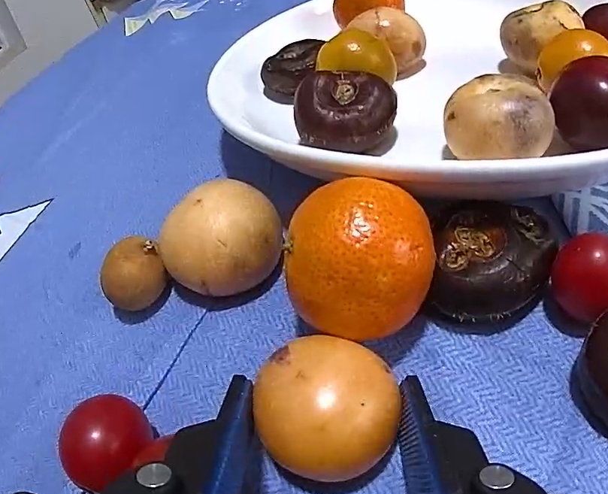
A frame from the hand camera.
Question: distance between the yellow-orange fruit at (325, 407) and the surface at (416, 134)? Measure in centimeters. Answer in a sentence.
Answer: The direct distance between the yellow-orange fruit at (325, 407) and the surface at (416, 134) works out to 13.3 cm.

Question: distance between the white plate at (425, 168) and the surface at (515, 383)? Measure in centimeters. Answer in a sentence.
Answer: The direct distance between the white plate at (425, 168) and the surface at (515, 383) works out to 6.8 cm.

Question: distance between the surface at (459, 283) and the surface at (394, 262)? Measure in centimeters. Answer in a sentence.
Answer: The direct distance between the surface at (459, 283) and the surface at (394, 262) works out to 2.7 cm.

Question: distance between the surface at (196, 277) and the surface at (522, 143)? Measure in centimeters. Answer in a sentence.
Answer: The direct distance between the surface at (196, 277) and the surface at (522, 143) works out to 11.8 cm.

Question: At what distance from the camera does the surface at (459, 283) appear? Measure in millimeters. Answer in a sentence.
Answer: From the lens, the surface at (459, 283) is about 128 mm away.

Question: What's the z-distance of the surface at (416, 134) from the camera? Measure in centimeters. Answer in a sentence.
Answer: From the viewpoint of this photo, the surface at (416, 134) is 19.3 cm away.

